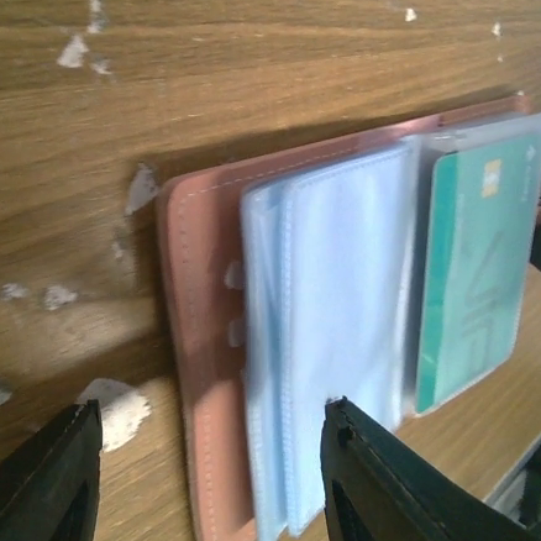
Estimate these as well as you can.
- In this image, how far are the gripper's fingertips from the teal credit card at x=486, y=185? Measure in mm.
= 112
